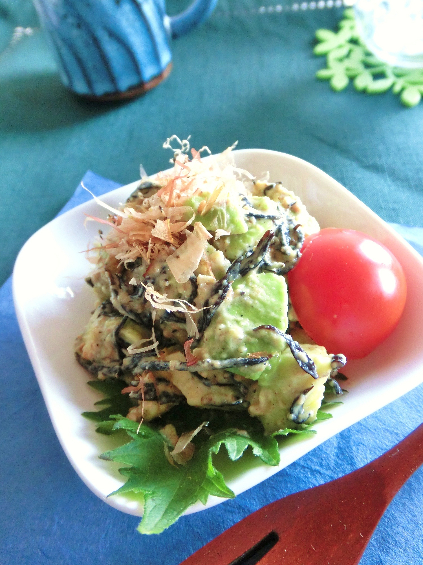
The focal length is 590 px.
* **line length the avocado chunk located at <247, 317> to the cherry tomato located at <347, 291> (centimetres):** 3
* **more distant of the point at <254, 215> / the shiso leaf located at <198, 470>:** point at <254, 215>
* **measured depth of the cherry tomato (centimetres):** 14
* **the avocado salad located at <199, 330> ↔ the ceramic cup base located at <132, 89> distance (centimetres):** 18
